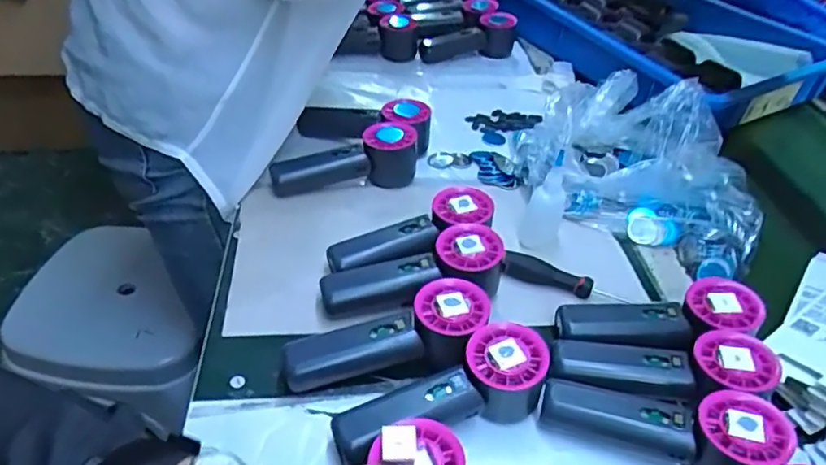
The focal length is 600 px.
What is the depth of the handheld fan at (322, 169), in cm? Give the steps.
Edge pixels: (270, 166), (418, 155)
Physical size ≈ 15.9 cm
Size in pixels = √((418 − 270)² + (166 − 155)²) = 148 px
Distance = focal length × physical size ÷ size in pixels = 600 × 15.9 ÷ 148 = 64.5 cm
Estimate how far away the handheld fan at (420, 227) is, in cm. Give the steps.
Edge pixels: (329, 266), (490, 197)
Physical size ≈ 16.1 cm
Size in pixels = √((490 − 329)² + (266 − 197)²) = 175 px
Distance = focal length × physical size ÷ size in pixels = 600 × 16.1 ÷ 175 = 55.2 cm
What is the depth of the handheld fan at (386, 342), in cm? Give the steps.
Edge pixels: (288, 389), (491, 302)
Physical size ≈ 16.5 cm
Size in pixels = √((491 − 288)² + (389 − 302)²) = 221 px
Distance = focal length × physical size ÷ size in pixels = 600 × 16.5 ÷ 221 = 44.8 cm
